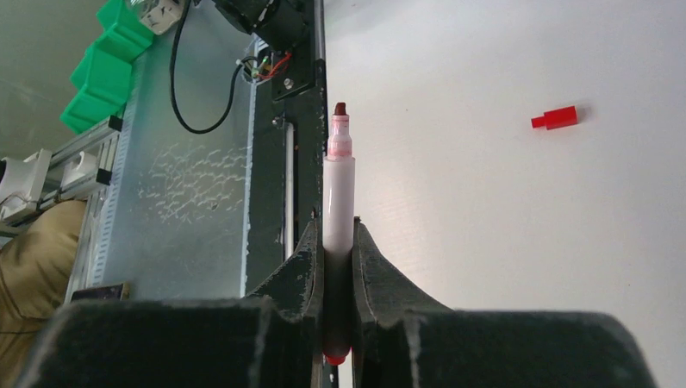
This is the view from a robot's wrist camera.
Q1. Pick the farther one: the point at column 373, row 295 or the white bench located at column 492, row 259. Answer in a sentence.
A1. In this photo, of the point at column 373, row 295 and the white bench located at column 492, row 259, the more distant one is the white bench located at column 492, row 259.

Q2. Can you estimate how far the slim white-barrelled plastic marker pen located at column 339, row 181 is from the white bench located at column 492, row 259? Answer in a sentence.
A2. As the crow flies, the white bench located at column 492, row 259 to the slim white-barrelled plastic marker pen located at column 339, row 181 is 0.24 m.

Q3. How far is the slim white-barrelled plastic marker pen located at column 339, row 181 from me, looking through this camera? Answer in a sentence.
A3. The z-distance from the camera to the slim white-barrelled plastic marker pen located at column 339, row 181 is 0.11 m.

